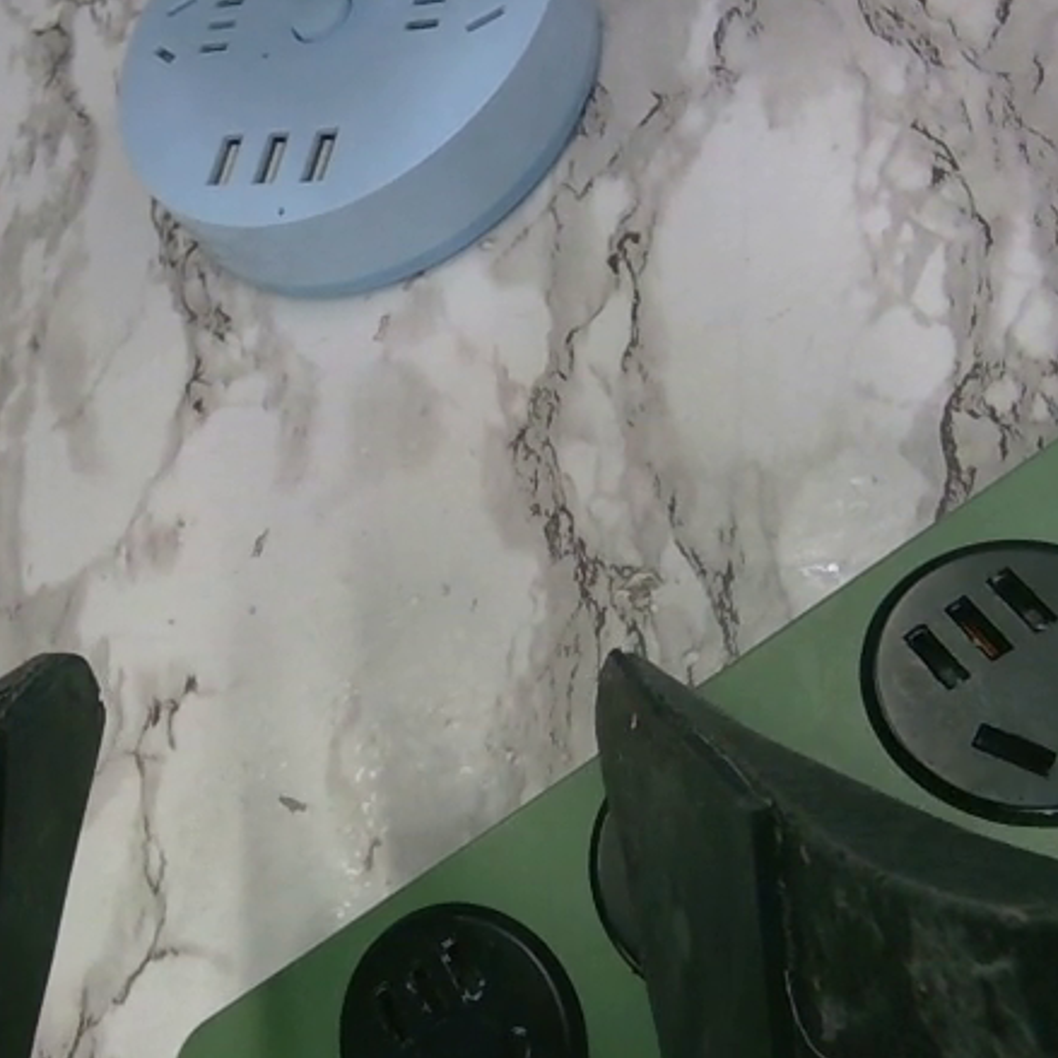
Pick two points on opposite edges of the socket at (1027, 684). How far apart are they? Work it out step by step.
Real size ≈ 3.6 cm
Edges: (1027, 543), (1027, 825)
Size in pixels = 825 - 543 = 282 px
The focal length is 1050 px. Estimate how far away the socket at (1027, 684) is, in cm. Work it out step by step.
Depth = focal length · real size / size in pixels = 1050 · 3.6 / 282 = 13.4 cm
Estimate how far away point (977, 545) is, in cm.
13.9
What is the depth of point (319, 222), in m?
0.21
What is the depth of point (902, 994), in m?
0.06
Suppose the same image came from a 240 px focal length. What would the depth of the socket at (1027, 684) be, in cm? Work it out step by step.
Depth = focal length · real size / size in pixels = 240 · 3.6 / 282 = 3.1 cm
